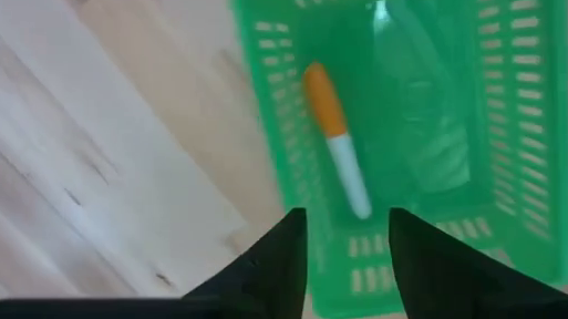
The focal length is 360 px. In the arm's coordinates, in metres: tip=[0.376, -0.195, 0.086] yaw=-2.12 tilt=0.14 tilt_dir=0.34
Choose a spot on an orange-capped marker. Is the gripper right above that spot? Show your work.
Orange-capped marker: pixel (323, 100)
Where the gripper would land: (350, 151)
Gap right in the image: about -0.014 m
Gap up in the image: about 0.027 m
Image right, in the arm's axes = (cos(yaw), sin(yaw)) = (cos(-2.12), sin(-2.12)) = (-0.522, -0.853)
Image up, in the arm's axes = (-sin(yaw), cos(yaw)) = (0.853, -0.522)
Move = gap right * image right + gap up * image up = -0.014 * (-0.522, -0.853) + 0.027 * (0.853, -0.522) = (0.030, -0.002) m
Goal = tip + move = (0.376, -0.195) + (0.030, -0.002) = (0.406, -0.197) m
Length of the move = sqrt(0.030^2 + (-0.002)^2) = 0.030 m
Lined up (within 0.02 m)? 0.030 >= 0.02, so no
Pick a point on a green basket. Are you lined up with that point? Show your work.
Green basket: pixel (434, 32)
Where the gripper would land: (350, 151)
Gap right in the image: about 0.040 m
Gap up in the image: about 0.060 m
Image right, in the arm's axes = (cos(yaw), sin(yaw)) = (cos(-2.12), sin(-2.12)) = (-0.522, -0.853)
Image up, in the arm's axes = (-sin(yaw), cos(yaw)) = (0.853, -0.522)
Move = gap right * image right + gap up * image up = 0.040 * (-0.522, -0.853) + 0.060 * (0.853, -0.522) = (0.030, -0.065) m
Goal = tip + move = (0.376, -0.195) + (0.030, -0.065) = (0.406, -0.260) m
Length of the move = sqrt(0.030^2 + (-0.065)^2) = 0.072 m
Lined up (within 0.02 m)? 0.072 >= 0.02, so no
